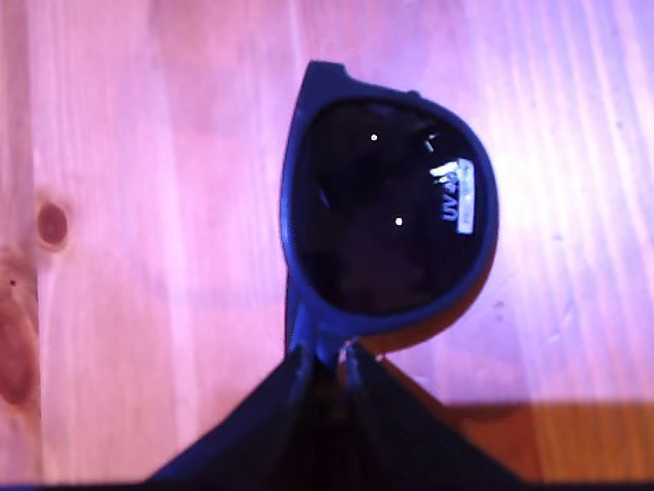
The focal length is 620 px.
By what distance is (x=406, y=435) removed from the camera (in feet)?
0.30

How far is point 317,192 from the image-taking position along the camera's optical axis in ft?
0.45

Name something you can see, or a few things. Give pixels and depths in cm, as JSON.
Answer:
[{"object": "lens", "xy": [391, 209], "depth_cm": 14.1}]

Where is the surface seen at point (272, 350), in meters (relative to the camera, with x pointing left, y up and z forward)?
(0.015, -0.028, 0.165)

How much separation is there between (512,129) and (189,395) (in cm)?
11.0

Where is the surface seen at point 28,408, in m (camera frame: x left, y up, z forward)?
(0.091, -0.049, 0.189)

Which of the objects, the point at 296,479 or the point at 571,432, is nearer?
the point at 296,479

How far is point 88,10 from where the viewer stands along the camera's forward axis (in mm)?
197

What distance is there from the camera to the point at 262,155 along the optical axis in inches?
6.77

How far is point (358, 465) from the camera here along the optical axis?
4.61 inches

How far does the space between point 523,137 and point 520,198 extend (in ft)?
0.05

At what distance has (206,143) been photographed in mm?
178

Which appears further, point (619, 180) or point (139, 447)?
point (139, 447)

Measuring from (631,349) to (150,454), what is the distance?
12.6 cm

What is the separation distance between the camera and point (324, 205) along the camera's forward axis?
5.43 inches

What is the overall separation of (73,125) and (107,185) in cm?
2.5

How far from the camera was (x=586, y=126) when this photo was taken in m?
0.15

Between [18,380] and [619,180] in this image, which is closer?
[619,180]
